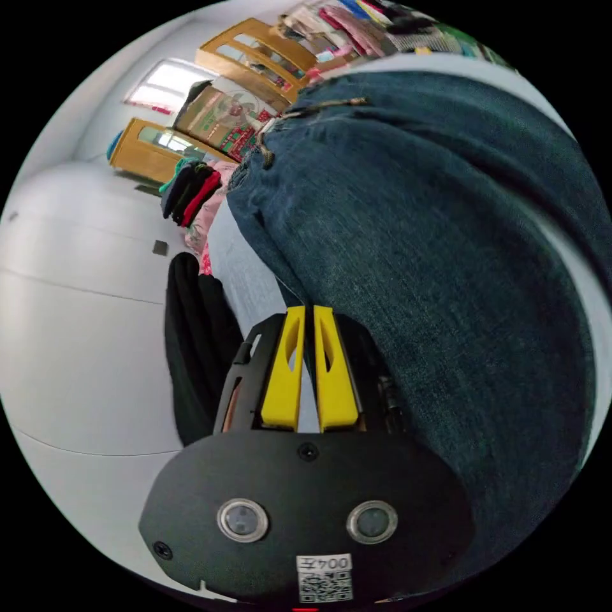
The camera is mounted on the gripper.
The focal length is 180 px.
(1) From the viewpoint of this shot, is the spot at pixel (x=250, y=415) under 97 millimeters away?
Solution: yes
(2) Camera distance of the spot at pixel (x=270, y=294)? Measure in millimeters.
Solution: 266 millimeters
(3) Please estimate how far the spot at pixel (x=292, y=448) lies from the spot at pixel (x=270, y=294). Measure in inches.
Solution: 9.3 inches
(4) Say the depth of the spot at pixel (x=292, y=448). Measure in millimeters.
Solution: 46 millimeters
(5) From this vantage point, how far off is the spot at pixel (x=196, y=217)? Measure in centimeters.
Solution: 102.4 centimeters
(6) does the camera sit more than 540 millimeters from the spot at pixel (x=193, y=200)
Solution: yes
